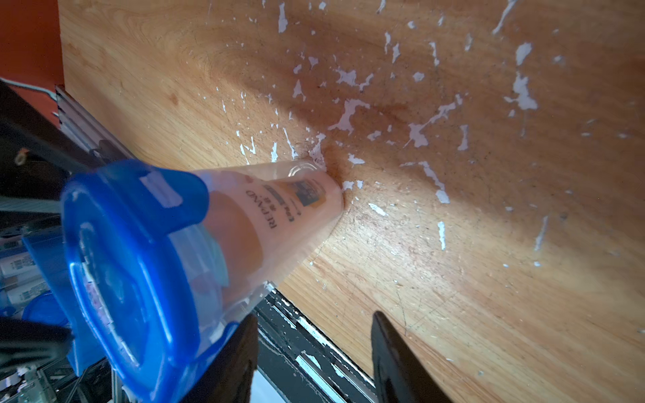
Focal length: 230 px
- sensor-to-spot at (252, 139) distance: 9.0 inches.
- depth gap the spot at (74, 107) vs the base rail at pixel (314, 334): 7.4 inches.
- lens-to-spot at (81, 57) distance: 15.0 inches.
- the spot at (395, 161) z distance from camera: 6.5 inches.
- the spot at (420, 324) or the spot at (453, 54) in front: The spot at (453, 54).
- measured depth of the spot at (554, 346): 5.5 inches.
